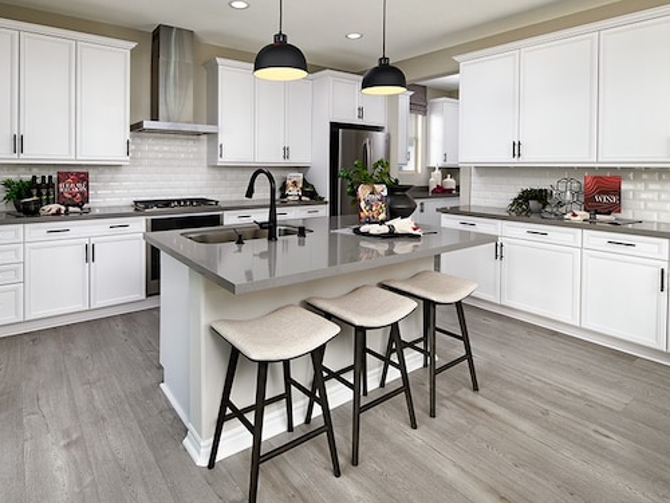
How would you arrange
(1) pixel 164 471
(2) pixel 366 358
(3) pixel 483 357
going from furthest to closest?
(3) pixel 483 357
(2) pixel 366 358
(1) pixel 164 471

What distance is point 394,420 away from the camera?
256cm

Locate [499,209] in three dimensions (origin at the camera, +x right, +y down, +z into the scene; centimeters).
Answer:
(160, -41, 482)

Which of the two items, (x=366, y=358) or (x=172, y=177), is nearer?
(x=366, y=358)

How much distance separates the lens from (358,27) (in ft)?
15.6

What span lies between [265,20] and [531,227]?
302 cm

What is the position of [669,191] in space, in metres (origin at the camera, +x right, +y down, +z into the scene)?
(2.59, -0.47, 3.89)

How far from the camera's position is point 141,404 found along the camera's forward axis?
8.69ft

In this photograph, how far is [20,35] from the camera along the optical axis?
373 cm

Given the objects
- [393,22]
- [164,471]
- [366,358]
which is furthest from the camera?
[393,22]

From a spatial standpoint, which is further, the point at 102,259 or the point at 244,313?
the point at 102,259

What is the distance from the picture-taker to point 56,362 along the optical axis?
3185 millimetres

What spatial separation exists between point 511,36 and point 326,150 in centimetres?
220

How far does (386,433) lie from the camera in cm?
242

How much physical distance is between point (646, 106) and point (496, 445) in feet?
9.17

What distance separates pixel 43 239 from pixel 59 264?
0.78 ft

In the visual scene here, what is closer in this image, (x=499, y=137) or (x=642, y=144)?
(x=642, y=144)

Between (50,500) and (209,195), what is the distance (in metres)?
3.87

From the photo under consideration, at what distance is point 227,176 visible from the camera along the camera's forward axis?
547 cm

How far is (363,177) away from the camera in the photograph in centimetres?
303

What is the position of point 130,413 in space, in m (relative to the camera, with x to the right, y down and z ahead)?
(-1.09, 0.87, 2.54)

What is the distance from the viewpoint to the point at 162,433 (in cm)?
236

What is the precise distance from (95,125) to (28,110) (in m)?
0.52
